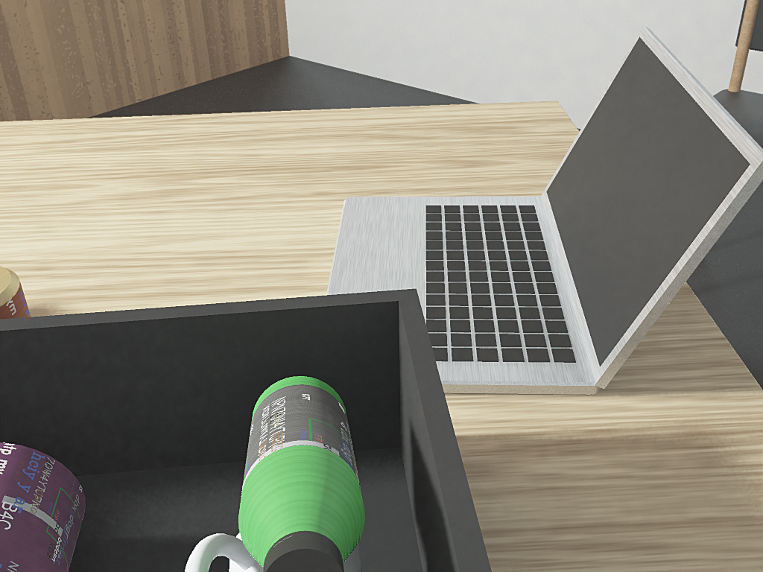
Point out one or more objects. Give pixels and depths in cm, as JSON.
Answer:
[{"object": "bottle", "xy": [300, 480], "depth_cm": 32.3}]

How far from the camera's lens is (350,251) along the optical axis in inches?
29.38

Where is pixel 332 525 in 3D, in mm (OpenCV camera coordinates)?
(-19, 93, 311)

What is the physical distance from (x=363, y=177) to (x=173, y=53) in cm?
283.8

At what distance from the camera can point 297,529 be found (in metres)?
0.303

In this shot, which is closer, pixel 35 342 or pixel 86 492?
pixel 35 342

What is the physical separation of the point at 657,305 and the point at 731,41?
2.345 metres

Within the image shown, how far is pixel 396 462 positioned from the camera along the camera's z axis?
523 mm

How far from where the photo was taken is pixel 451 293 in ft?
2.230

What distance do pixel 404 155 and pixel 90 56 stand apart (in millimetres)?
2624

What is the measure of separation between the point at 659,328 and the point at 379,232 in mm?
275

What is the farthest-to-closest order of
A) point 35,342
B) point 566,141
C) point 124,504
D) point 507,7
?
point 507,7, point 566,141, point 124,504, point 35,342

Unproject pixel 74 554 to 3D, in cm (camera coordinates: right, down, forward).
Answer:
(-17.9, 15.7, 46.6)

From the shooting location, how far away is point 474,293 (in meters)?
0.679

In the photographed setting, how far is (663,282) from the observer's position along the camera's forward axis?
1.759ft

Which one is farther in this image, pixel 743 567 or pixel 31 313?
pixel 31 313

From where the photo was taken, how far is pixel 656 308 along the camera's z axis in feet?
1.764

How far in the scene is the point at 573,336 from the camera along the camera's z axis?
62.4 centimetres
